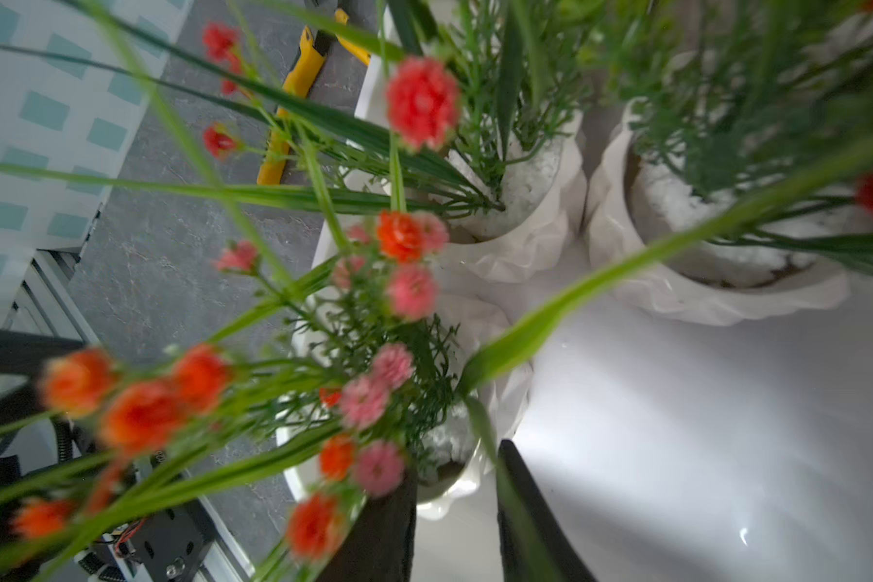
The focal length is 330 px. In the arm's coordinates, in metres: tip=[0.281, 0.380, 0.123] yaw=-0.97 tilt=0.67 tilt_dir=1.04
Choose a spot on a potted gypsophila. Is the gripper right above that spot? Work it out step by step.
Potted gypsophila: pixel (765, 273)
Where the gripper would land: (511, 408)
Error right in the image ≈ 0.097 m
Error up in the image ≈ 0.057 m
Image right, in the arm's axes = (cos(yaw), sin(yaw)) = (cos(-0.97), sin(-0.97)) = (0.565, -0.825)
Image up, in the arm's axes = (-sin(yaw), cos(yaw)) = (0.825, 0.565)
Move = error right × image right + error up × image up = 0.097 × (0.565, -0.825) + 0.057 × (0.825, 0.565) = (0.102, -0.048) m
New position = tip + move = (0.281, 0.380) + (0.102, -0.048) = (0.383, 0.332) m
Distance to move = √(0.102² + (-0.048)²) = 0.113 m
Lined up (within 0.02 m)? 0.113 ≥ 0.02, so no
